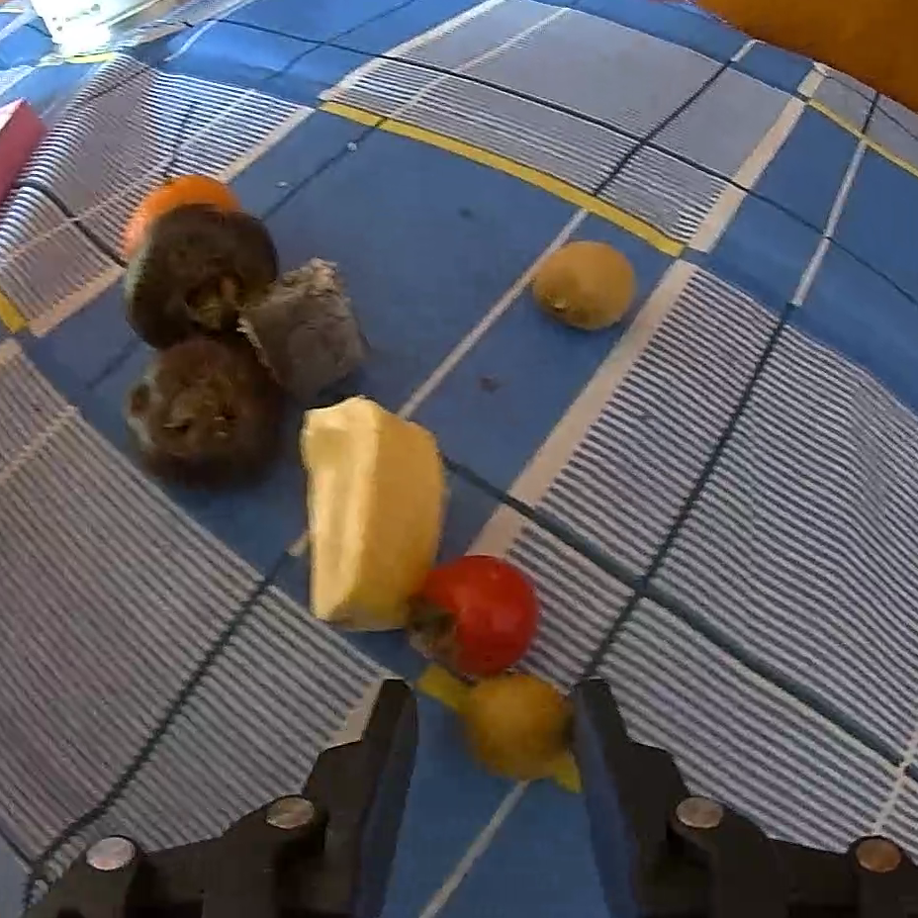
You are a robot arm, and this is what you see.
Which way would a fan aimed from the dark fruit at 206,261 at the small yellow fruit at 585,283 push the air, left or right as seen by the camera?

right

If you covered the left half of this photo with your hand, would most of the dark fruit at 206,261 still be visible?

no

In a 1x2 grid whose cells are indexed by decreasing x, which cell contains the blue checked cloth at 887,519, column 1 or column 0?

column 0

